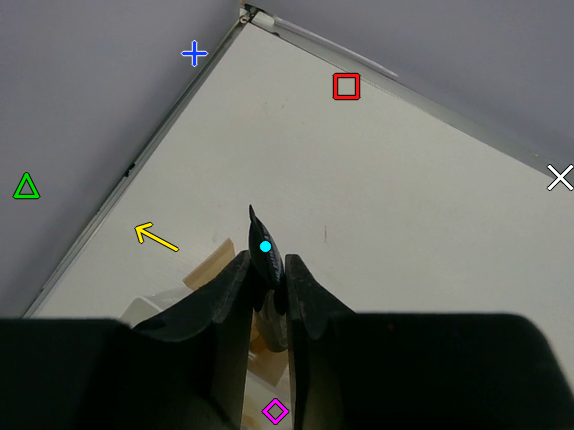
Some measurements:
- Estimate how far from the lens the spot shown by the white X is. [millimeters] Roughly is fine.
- About 403 mm.
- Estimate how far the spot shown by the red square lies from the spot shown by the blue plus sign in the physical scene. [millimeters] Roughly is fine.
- About 174 mm.
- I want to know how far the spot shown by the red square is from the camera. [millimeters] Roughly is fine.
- About 400 mm.
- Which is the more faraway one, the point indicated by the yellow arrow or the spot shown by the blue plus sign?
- The spot shown by the blue plus sign.
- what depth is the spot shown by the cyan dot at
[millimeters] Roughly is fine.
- About 113 mm.
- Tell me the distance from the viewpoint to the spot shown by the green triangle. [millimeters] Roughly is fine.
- About 258 mm.
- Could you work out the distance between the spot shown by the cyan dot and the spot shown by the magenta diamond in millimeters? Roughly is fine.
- About 236 mm.
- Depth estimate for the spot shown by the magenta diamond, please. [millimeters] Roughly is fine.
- About 293 mm.
